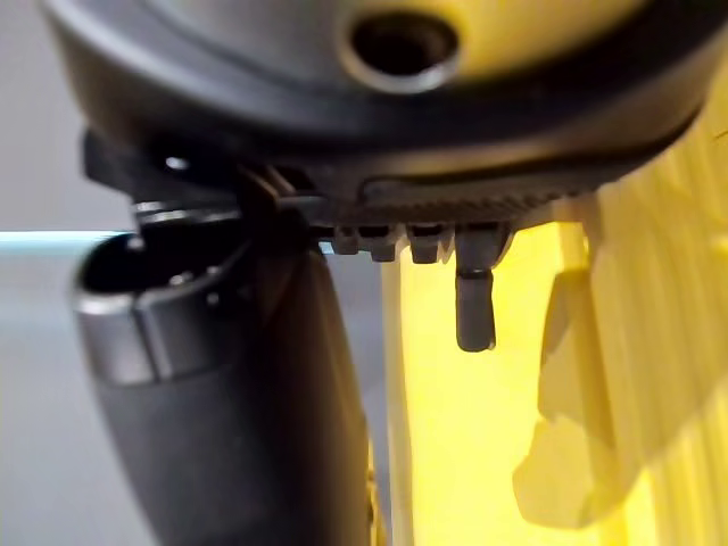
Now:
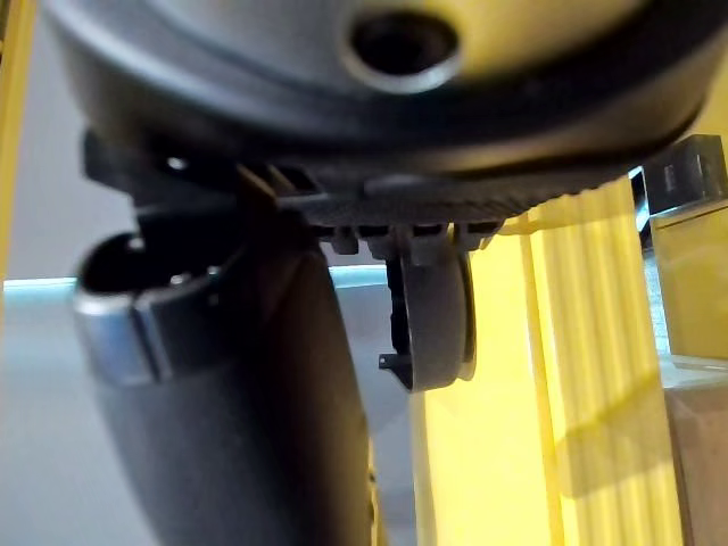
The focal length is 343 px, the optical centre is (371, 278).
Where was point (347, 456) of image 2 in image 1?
on the gripper
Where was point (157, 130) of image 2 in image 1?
on the gripper
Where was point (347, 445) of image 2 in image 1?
on the gripper
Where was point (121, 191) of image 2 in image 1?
on the gripper
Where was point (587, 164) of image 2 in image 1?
on the gripper
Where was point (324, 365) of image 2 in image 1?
on the gripper
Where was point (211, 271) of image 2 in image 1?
on the gripper
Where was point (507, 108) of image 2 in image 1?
on the gripper
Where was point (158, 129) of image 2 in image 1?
on the gripper
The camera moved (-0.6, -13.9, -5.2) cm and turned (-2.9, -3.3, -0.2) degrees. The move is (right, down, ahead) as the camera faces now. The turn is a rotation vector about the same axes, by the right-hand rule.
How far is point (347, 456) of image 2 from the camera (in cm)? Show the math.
Same point in image 1: it moves with the camera, so can't triangulate
Depth by eye ≈ 6.8 cm
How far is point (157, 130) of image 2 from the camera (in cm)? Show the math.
Same point in image 1: it moves with the camera, so can't triangulate
Depth by eye ≈ 5.4 cm
